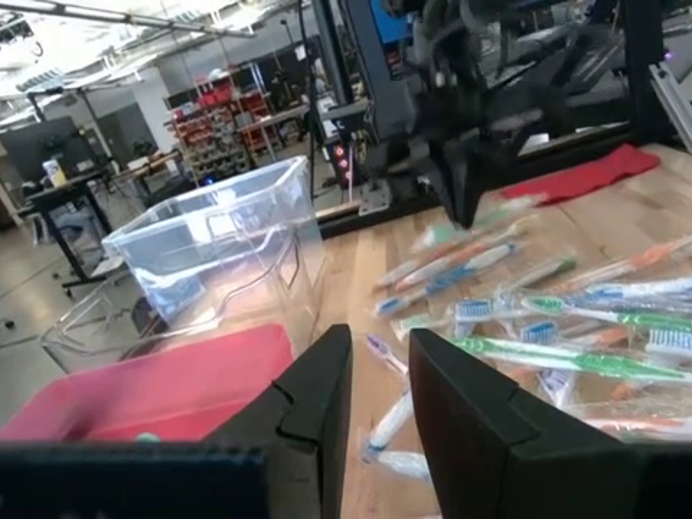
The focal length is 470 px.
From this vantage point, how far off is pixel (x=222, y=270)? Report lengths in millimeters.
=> 583 millimeters
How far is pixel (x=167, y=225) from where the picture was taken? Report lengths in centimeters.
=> 55.6 centimeters
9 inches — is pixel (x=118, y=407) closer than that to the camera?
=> No
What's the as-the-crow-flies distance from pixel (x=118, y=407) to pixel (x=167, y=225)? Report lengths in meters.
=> 0.223 meters
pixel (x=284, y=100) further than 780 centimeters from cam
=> No
